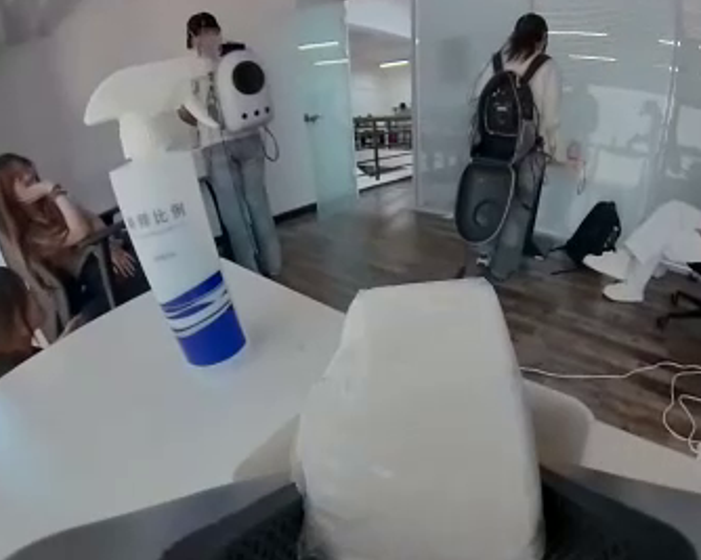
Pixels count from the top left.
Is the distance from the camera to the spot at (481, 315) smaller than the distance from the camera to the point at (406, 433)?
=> no
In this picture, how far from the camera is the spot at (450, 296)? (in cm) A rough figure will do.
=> 10 cm
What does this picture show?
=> A gripper holds a white, plastic-wrapped item over a white table with a spray bottle on it, in a room where several people are standing or sitting.
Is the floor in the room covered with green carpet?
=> No, the floor is dark and looks like wood.
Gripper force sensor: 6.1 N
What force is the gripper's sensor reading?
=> 6.1 N
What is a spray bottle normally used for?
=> It is used to spray liquid, such as a cleaning product, onto things.
